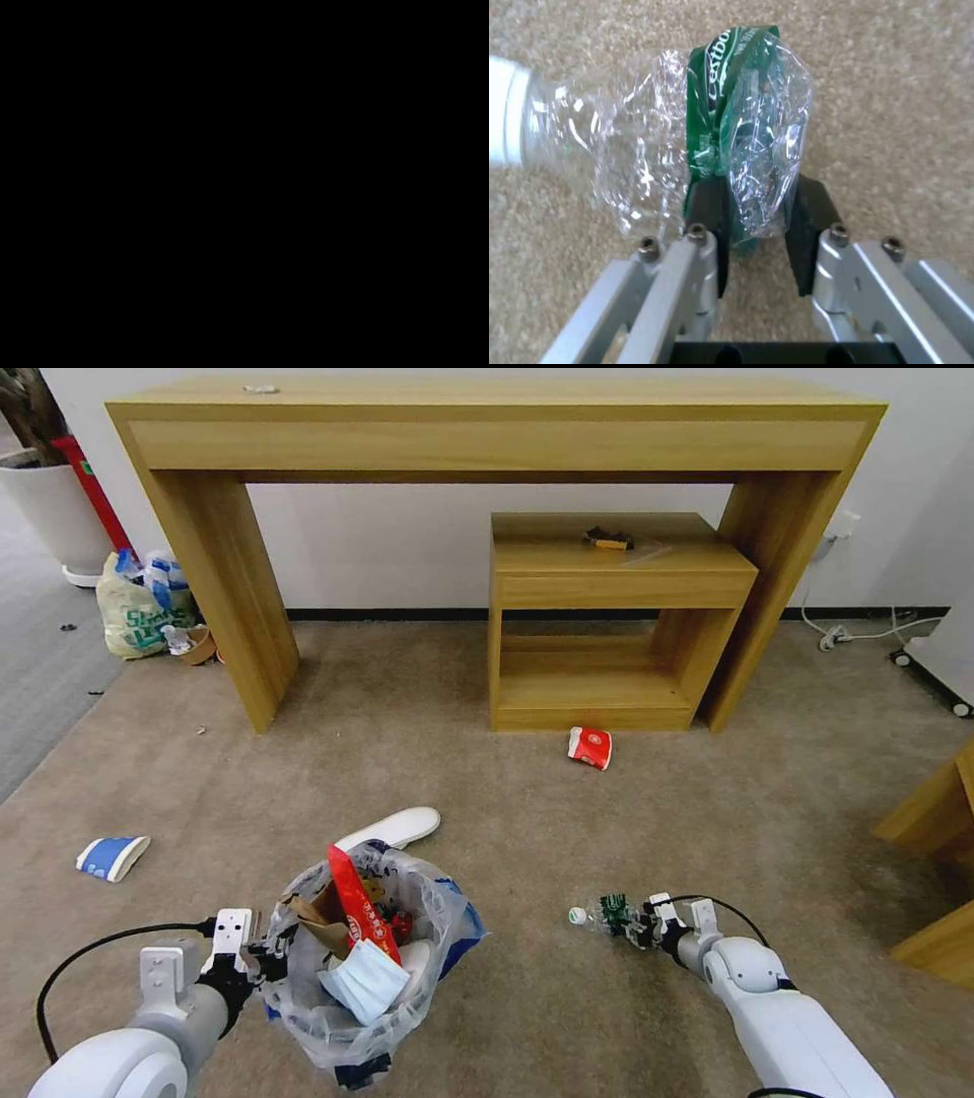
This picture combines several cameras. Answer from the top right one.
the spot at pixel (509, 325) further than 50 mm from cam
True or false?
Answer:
true
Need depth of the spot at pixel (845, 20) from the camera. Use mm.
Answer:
139
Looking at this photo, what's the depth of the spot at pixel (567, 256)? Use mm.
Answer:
129
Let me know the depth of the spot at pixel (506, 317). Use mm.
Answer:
125
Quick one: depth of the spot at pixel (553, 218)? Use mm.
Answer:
134
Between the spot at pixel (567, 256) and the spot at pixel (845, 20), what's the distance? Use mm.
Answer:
181
